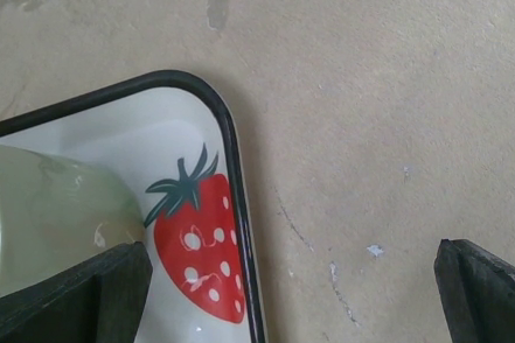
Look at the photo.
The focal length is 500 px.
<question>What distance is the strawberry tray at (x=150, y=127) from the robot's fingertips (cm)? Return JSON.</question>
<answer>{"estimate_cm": 14.7}</answer>
